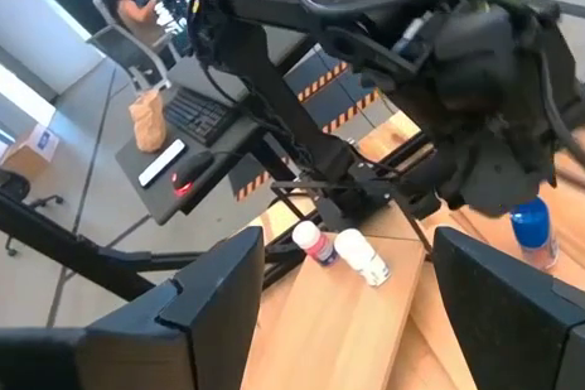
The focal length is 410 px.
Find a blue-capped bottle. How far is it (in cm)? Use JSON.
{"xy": [532, 226], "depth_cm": 46.4}
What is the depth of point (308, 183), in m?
0.66
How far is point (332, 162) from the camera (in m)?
0.63
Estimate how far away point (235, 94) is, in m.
1.06
